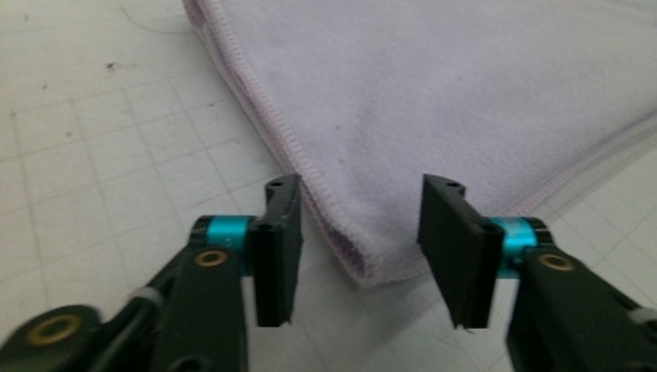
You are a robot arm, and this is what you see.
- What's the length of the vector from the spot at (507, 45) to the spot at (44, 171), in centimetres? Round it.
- 26 cm
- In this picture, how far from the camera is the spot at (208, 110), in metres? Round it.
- 0.15 m
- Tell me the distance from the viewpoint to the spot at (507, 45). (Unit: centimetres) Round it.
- 23 cm
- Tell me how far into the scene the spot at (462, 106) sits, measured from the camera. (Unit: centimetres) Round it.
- 18 cm
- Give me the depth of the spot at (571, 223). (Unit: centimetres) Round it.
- 15 cm
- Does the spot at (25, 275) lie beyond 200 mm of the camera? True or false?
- False
